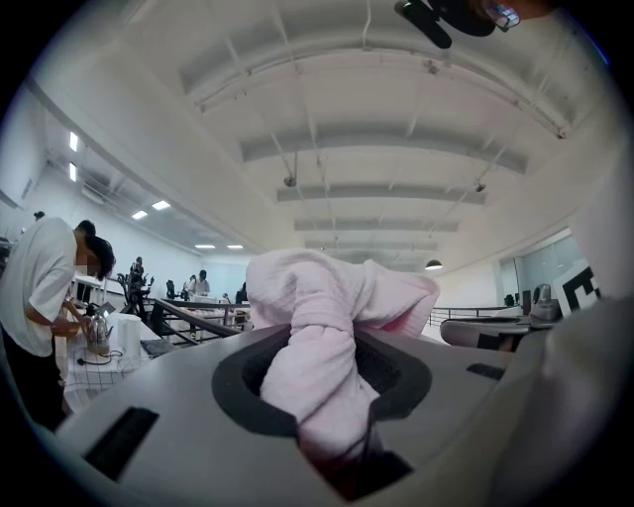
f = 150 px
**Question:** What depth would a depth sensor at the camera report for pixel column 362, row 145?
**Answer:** 193 centimeters

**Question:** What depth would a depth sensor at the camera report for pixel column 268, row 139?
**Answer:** 207 centimeters

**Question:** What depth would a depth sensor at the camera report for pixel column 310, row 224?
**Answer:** 496 centimeters

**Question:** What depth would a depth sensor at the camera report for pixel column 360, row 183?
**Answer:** 314 centimeters

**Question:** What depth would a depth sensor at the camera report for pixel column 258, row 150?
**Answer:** 224 centimeters

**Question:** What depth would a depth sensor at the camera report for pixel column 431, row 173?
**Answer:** 247 centimeters

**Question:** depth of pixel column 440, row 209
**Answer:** 346 centimeters

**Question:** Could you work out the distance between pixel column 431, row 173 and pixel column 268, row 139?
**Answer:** 320 centimeters

